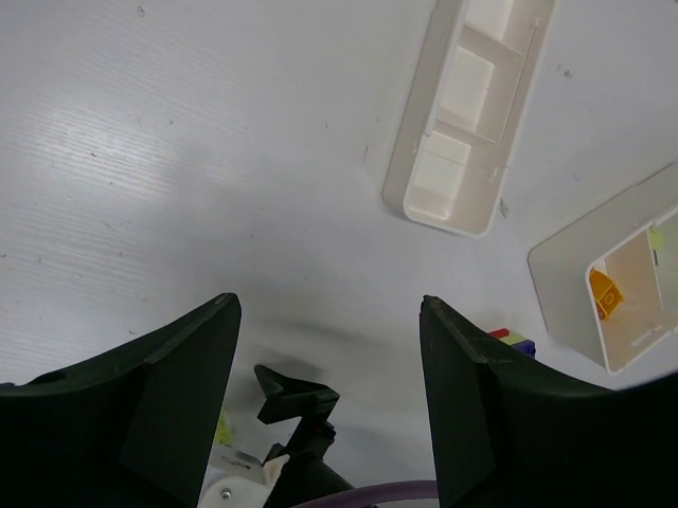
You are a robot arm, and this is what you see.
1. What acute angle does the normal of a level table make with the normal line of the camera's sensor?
approximately 23°
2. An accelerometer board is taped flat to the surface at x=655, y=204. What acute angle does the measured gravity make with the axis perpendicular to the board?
approximately 84°
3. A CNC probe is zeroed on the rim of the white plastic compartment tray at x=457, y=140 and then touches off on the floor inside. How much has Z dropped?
approximately 5.6 centimeters
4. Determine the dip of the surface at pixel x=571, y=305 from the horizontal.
approximately 83°
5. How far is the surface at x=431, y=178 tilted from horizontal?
approximately 2°
